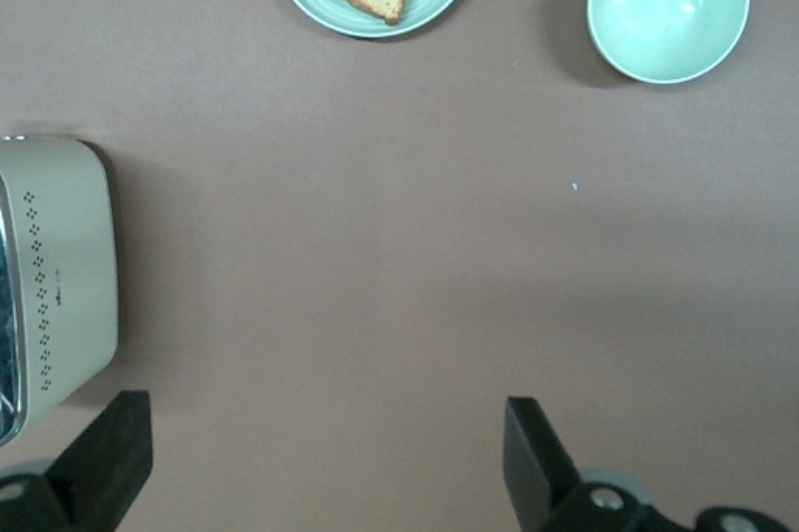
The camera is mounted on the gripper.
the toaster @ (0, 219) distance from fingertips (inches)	16
